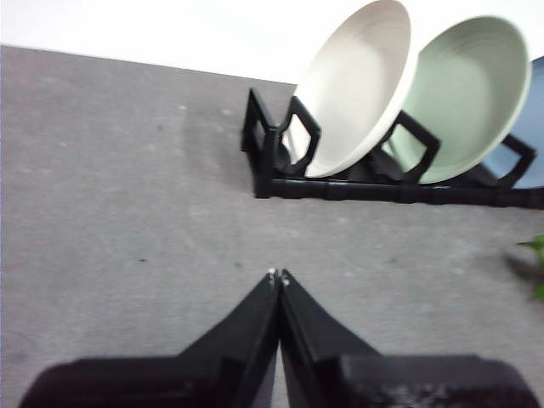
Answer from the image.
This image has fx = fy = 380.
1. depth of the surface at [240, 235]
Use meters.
The surface at [240, 235] sits about 0.348 m away.
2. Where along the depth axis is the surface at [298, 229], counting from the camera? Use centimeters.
Looks like 37.2 cm.
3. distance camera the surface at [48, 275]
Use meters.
Roughly 0.271 m.
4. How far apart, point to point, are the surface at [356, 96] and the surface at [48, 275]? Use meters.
Just about 0.342 m.
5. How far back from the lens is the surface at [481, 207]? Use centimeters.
About 48.8 cm from the camera.
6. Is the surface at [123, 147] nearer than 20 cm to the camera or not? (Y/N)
N
